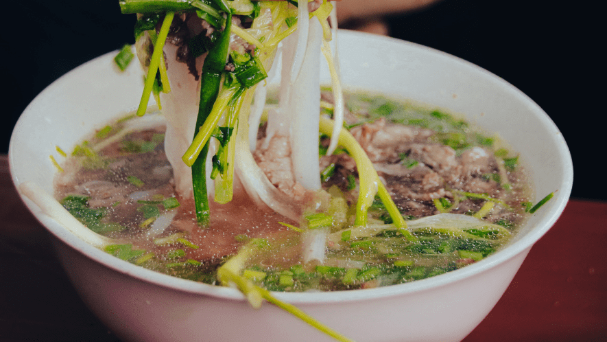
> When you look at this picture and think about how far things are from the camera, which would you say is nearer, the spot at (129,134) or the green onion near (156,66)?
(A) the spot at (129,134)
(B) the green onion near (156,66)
(B)
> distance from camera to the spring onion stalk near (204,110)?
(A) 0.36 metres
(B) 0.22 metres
(B)
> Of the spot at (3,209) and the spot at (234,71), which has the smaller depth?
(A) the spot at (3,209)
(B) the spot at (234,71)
(B)
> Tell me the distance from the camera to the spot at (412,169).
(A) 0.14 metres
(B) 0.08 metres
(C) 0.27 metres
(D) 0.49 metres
(C)
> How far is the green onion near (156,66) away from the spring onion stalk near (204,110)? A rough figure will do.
0.02 metres
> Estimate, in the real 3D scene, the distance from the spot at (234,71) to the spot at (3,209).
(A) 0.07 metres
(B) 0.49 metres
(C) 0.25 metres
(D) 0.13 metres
(D)
